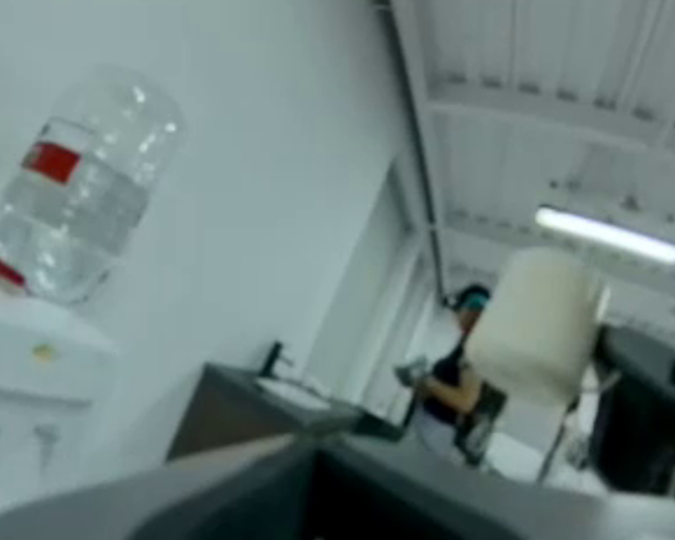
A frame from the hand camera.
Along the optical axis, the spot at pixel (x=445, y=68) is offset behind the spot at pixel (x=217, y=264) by 3 feet.
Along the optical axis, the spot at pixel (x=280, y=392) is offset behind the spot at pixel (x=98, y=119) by 3 feet.
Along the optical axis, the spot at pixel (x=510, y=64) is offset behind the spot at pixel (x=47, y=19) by 4 feet.
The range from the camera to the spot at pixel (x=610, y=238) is 7 feet.
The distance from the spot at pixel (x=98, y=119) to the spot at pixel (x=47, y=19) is 1 foot.
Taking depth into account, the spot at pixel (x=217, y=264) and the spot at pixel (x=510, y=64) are 6 feet apart.
